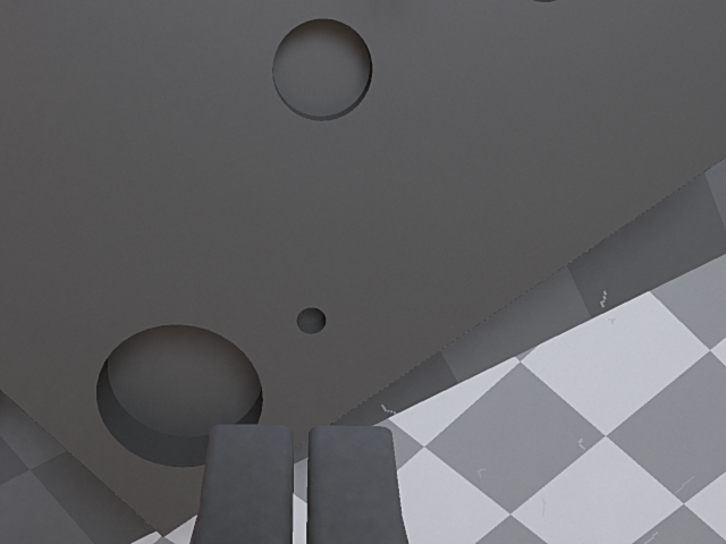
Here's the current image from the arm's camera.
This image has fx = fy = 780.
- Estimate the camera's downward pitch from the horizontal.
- 67 deg
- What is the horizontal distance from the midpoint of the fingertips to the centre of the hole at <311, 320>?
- 4 cm
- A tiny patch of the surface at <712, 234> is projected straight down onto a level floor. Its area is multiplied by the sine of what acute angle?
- 90 deg
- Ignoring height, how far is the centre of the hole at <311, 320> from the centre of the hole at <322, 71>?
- 7 cm
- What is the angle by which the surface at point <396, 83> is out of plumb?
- 90 deg
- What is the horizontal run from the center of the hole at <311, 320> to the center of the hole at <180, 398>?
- 4 cm
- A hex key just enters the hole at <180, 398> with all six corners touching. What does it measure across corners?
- 5 cm
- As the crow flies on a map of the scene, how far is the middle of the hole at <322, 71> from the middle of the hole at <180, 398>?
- 10 cm
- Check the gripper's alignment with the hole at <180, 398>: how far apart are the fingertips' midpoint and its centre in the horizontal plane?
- 7 cm
